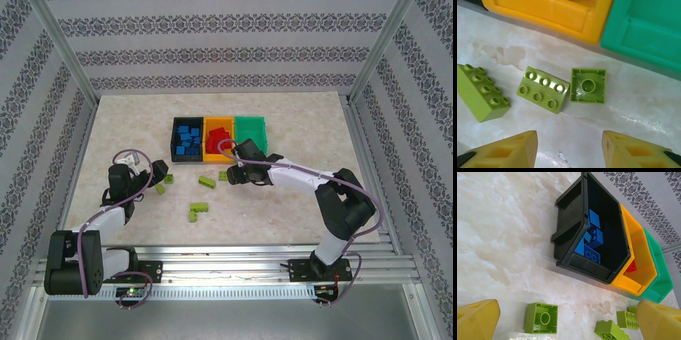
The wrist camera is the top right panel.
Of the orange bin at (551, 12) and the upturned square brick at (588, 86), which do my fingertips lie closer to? the upturned square brick
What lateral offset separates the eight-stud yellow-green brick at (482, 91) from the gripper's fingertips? left 87 millimeters
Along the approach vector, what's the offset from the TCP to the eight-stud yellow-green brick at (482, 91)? around 52 millimeters
